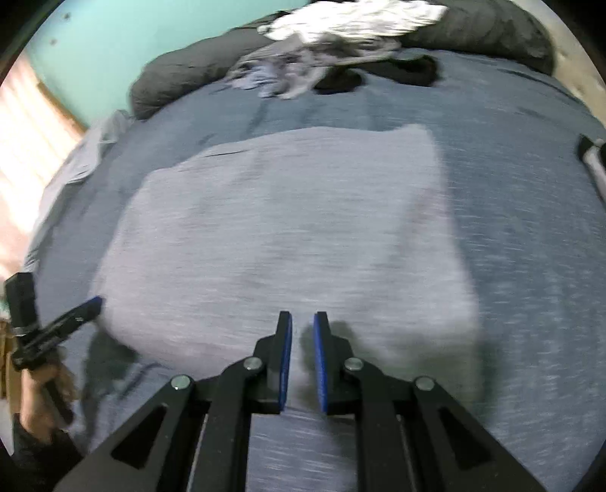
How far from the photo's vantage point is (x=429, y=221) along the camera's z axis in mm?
178

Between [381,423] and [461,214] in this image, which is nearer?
[381,423]

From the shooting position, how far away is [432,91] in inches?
13.00

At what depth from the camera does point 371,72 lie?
396 millimetres

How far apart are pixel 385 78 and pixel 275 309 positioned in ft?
1.783

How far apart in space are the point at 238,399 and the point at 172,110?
1.059 m

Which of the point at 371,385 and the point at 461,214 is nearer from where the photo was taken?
the point at 371,385

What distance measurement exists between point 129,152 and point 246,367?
98.3 centimetres

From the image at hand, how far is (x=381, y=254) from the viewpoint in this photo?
6.95 inches

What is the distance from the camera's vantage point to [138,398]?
0.676 feet

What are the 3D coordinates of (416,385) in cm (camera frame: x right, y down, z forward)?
(3.9, 4.3, 6.4)

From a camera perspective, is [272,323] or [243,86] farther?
[243,86]

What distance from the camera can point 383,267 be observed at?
6.74 inches

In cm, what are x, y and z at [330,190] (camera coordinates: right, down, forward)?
(2.8, -6.7, 22.1)

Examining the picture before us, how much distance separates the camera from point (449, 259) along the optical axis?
0.526 feet

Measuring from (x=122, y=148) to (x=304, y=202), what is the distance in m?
1.077

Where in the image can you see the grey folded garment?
[284,242]

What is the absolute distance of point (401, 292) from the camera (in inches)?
6.29
